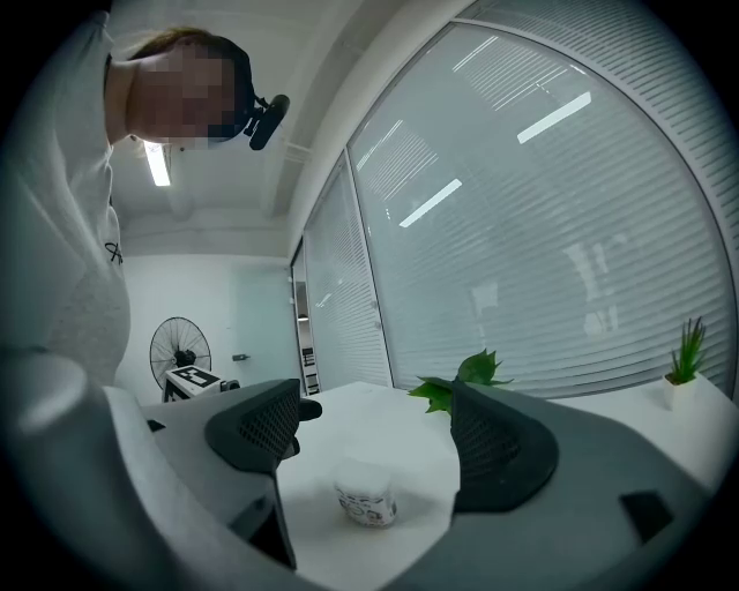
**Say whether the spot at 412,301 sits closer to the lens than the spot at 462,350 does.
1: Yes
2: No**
2

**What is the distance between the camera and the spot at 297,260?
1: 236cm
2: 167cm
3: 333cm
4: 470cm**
1

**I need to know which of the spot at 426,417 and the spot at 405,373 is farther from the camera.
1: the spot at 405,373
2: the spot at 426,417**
1

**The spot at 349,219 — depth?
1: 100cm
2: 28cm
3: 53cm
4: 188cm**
1

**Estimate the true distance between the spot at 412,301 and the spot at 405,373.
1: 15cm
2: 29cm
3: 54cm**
2

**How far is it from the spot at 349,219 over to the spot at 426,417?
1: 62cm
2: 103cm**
2

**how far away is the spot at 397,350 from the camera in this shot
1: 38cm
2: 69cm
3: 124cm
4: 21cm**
2

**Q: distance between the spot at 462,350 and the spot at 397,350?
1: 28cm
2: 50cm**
1

